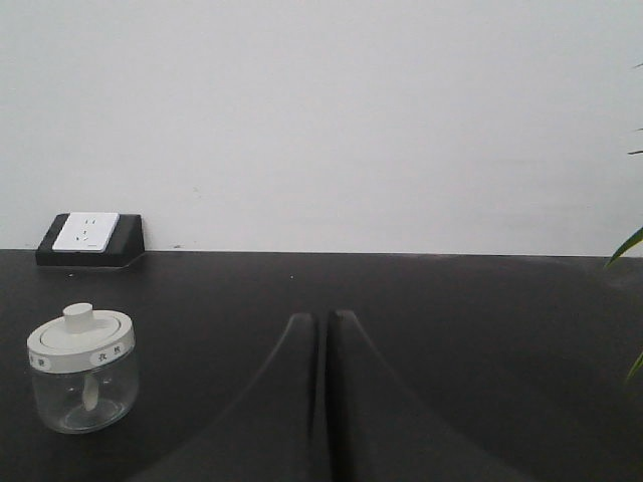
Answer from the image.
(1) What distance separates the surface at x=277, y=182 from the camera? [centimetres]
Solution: 85.8 centimetres.
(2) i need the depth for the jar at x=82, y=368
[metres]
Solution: 0.388 metres.
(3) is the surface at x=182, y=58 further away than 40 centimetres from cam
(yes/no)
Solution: Yes.
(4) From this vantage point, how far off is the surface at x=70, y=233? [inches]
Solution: 33.0 inches.
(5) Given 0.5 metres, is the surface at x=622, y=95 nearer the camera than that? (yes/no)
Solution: No.
